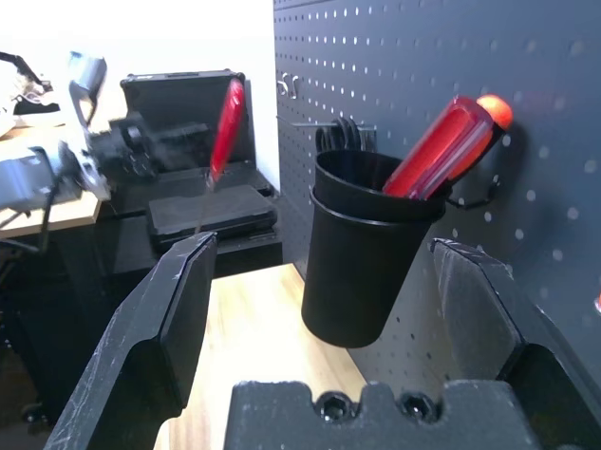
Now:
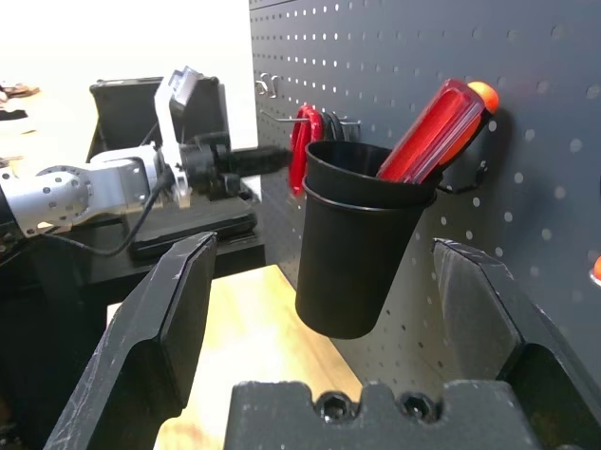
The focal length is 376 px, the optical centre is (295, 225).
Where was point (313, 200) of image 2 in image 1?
[319, 211]
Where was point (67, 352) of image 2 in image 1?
[91, 338]
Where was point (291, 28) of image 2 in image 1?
[312, 30]
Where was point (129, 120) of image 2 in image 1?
[157, 114]
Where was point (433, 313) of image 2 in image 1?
[442, 325]
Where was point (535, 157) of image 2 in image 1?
[548, 175]
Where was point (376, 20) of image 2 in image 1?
[395, 26]
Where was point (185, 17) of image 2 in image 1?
[214, 13]
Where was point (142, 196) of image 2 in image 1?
moved
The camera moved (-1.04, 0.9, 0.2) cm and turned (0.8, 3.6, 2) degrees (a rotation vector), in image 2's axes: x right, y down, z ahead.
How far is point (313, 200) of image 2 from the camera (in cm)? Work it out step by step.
In image 1: (319, 211)
Lens distortion: small
Corrected for the turn = (319, 211) rotated by (-0.8, -3.6, -2) degrees = (295, 216)
Disparity in x = 295 − 313 = -18 px
Pixels from centre = 295 − 295 = 0 px
Depth = (focal length × move right − pixels from centre × move ahead) ÷ disparity = (376 × (-1.04) − 0 × 0.2) ÷ (-18) = (-391.04 − 0) ÷ (-18) = -391.04 ÷ (-18) = 21.7 cm
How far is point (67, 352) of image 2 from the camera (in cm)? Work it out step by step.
In image 1: (91, 338)
Lens distortion: small
Corrected for the turn = (91, 338) rotated by (-0.8, -3.6, -2) degrees = (63, 356)
Disparity in x = 63 − 67 = -4 px, too small to triangulate
Estimated depth ≈ 84.6 cm
